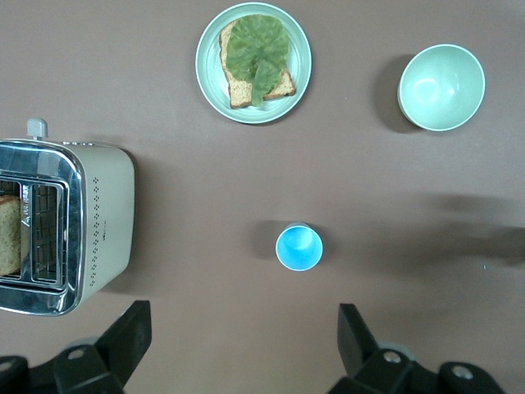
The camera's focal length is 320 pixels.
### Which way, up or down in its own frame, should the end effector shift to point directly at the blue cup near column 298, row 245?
It's down in the gripper's frame.

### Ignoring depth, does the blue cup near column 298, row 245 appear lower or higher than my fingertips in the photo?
In the photo, the blue cup near column 298, row 245 appears higher than the fingertips.

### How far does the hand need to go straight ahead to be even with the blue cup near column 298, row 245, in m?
I'd say 0.427 m.

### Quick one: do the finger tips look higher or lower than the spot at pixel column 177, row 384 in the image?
In the image, the finger tips appear higher than the spot at pixel column 177, row 384.

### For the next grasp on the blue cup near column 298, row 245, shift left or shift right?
Right, as far as I can tell.

